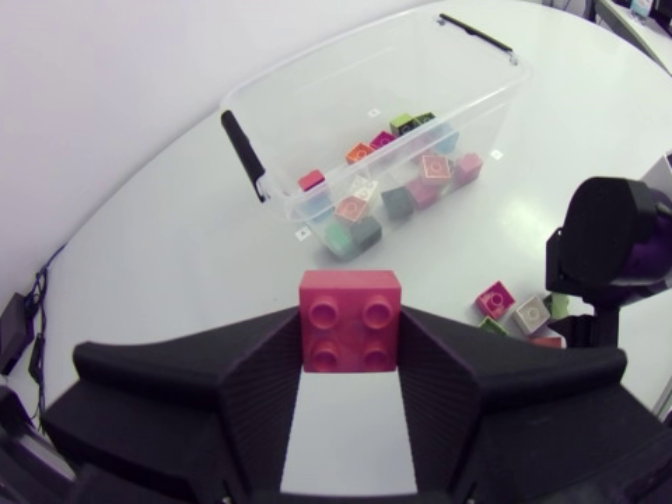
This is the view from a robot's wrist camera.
How far off is the container at (335,62) from whoever took this picture?
A. 52 in
B. 26 in
C. 107 in
D. 13 in
-> D
Need the farther of point (126,207) and point (312,304) from the camera.
A. point (126,207)
B. point (312,304)
-> A
What distance is point (472,311) from the camera at?
A. 19 in
B. 13 in
C. 29 in
D. 44 in
-> B
dist the container at (335,62) to point (472,311)?
A. 28 in
B. 13 in
C. 6 in
-> B
Q: distance between point (513,217) and point (126,207)?
A. 26 in
B. 40 in
-> A
